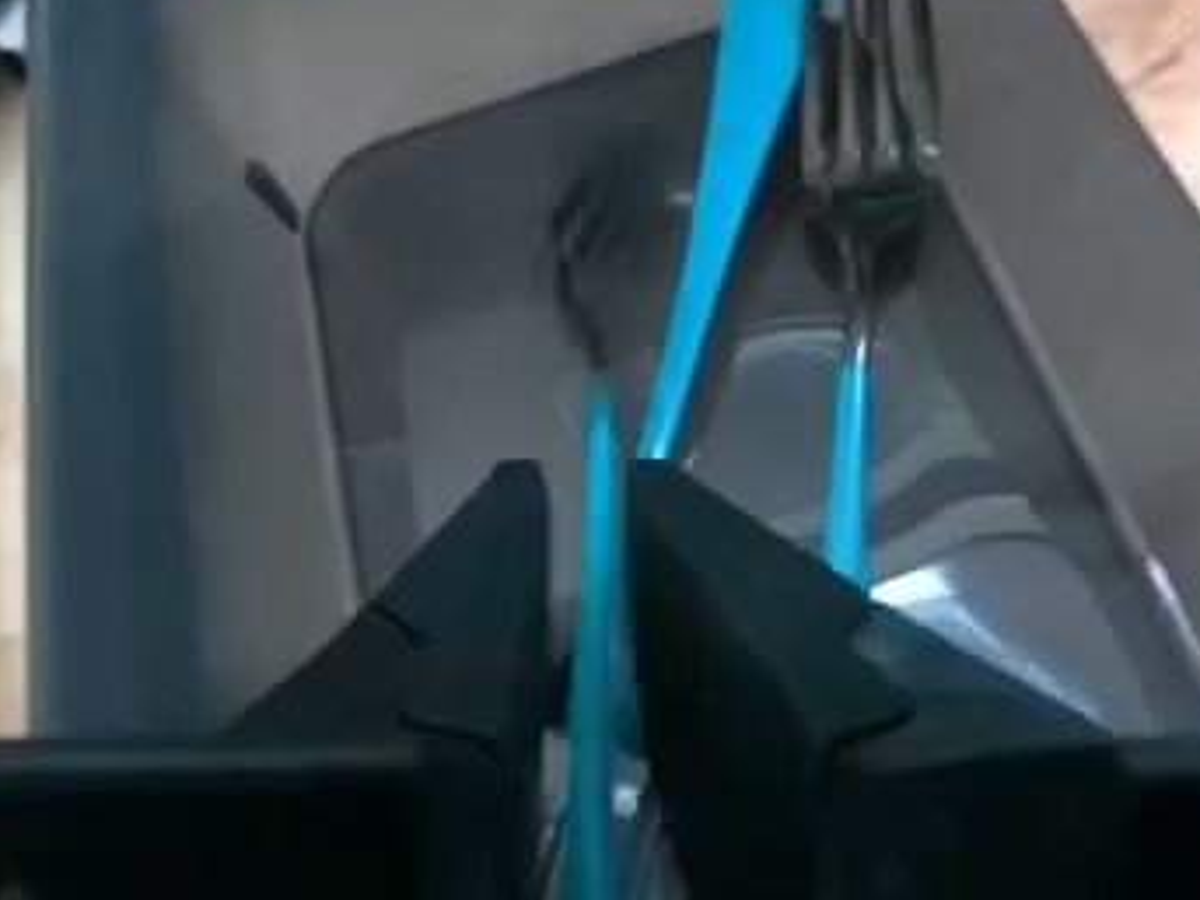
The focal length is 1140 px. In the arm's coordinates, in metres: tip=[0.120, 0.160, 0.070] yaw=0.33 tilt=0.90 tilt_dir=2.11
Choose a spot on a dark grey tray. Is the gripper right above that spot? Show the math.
Dark grey tray: at (1135, 520)
Going straight down, the gripper lands at: (679, 695)
Offset right in the picture ≈ 0.073 m
Offset up in the picture ≈ 0.022 m
Picture right, in the arm's axes = (cos(yaw), sin(yaw)) = (cos(0.33), sin(0.33)) = (0.946, 0.324)
Picture up, in the arm's axes = (-sin(yaw), cos(yaw)) = (-0.324, 0.946)
Move = offset right × picture right + offset up × picture up = 0.073 × (0.946, 0.324) + 0.022 × (-0.324, 0.946) = (0.062, 0.044) m
Goal = tip + move = (0.120, 0.160) + (0.062, 0.044) = (0.182, 0.204) m
Length of the move = √(0.062² + 0.044²) = 0.076 m
Lined up (within 0.02 m)? 0.076 ≥ 0.02, so no
